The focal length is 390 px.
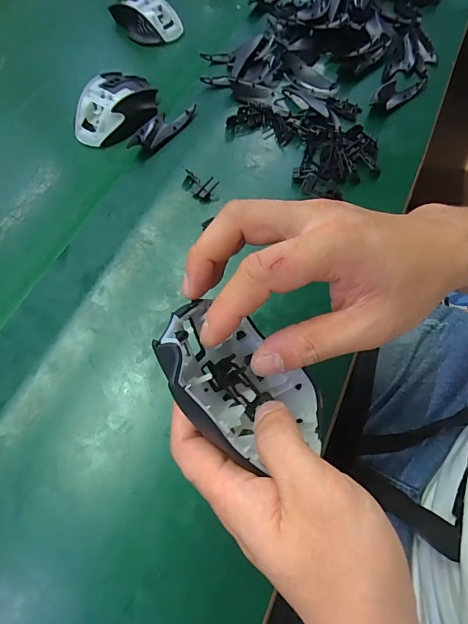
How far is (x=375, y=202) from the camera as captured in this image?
436mm

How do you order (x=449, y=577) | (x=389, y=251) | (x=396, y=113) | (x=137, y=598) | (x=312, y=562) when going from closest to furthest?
(x=312, y=562)
(x=389, y=251)
(x=137, y=598)
(x=449, y=577)
(x=396, y=113)

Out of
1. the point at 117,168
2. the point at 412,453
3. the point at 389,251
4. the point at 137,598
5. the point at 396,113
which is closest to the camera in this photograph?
the point at 389,251

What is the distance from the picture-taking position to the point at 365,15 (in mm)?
522

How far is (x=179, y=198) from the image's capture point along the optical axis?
41.6 centimetres

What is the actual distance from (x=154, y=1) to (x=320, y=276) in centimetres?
53.3

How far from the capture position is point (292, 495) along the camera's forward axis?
0.571 ft

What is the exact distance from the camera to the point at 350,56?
1.661 ft

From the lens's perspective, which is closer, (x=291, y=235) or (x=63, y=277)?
(x=291, y=235)

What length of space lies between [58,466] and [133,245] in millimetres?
209

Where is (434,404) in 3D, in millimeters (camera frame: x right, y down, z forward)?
(203, 93, 391)

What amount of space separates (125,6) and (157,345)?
0.54 meters

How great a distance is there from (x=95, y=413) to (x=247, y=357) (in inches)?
6.16

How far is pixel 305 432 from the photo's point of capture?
9.26 inches

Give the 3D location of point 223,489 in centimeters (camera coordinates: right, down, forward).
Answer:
(-0.5, 8.8, 19.2)

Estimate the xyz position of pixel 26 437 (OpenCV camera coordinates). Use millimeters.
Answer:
(-166, 100, 308)

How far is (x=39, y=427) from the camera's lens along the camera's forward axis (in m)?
0.31

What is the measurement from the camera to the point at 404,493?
0.34 meters

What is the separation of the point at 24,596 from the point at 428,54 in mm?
712

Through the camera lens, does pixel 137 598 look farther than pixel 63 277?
No

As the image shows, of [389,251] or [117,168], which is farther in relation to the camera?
[117,168]

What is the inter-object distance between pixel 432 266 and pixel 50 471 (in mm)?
304

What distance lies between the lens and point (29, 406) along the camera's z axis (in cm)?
31.8
